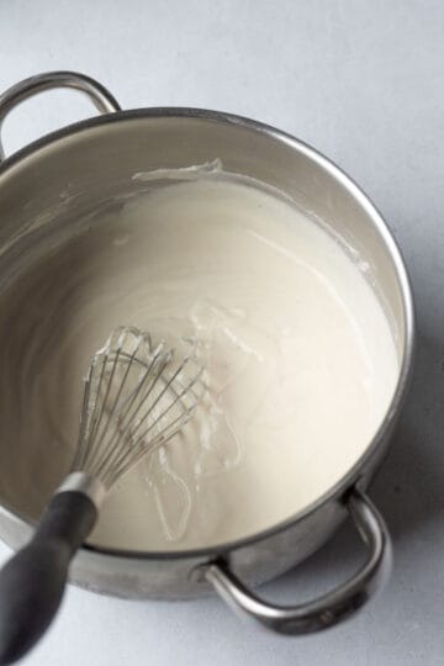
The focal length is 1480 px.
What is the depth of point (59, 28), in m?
1.092
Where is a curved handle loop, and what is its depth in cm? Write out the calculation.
Location: (324, 603)
Edge pixels: (243, 613), (389, 549)
Apparent size = √((389 − 243)² + (613 − 549)²) = 159 px
True size ≈ 7.8 cm
Depth = focal length × true size / apparent size = 1480 × 7.8 / 159 = 72.6 cm
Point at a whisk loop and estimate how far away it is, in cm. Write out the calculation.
Location: (135, 401)
Edge pixels: (89, 474), (184, 338)
Apparent size = √((184 − 89)² + (474 − 338)²) = 166 px
True size ≈ 10.2 cm
Depth = focal length × true size / apparent size = 1480 × 10.2 / 166 = 90.9 cm
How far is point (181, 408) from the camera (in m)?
0.910
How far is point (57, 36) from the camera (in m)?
1.089
